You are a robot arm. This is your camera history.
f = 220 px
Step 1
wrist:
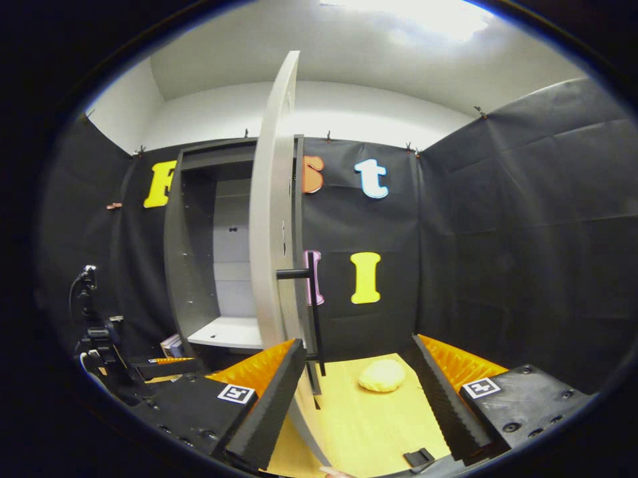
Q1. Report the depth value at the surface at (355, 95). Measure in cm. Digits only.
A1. 124.8

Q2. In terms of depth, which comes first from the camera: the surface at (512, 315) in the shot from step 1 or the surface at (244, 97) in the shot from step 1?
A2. surface at (512, 315) in the shot from step 1

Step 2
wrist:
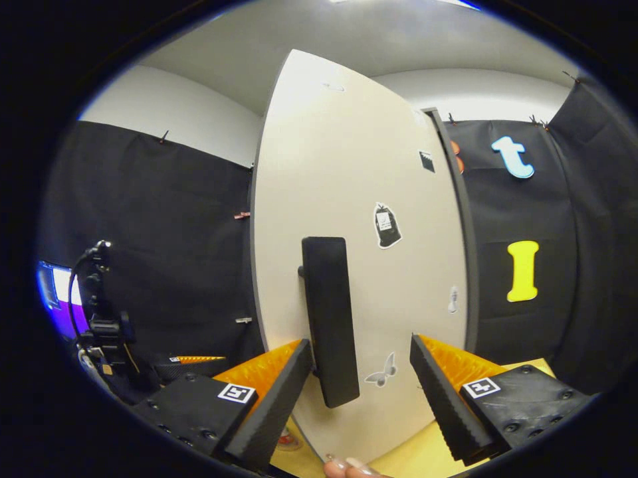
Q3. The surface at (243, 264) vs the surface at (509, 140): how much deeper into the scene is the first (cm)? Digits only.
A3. 58.5

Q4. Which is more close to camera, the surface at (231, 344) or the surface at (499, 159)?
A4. surface at (499, 159)

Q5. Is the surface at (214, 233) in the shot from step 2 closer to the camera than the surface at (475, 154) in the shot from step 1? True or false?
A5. false

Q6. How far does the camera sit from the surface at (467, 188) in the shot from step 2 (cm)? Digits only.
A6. 68.5

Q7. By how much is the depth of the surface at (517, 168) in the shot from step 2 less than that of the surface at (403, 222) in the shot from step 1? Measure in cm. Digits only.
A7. 47.7

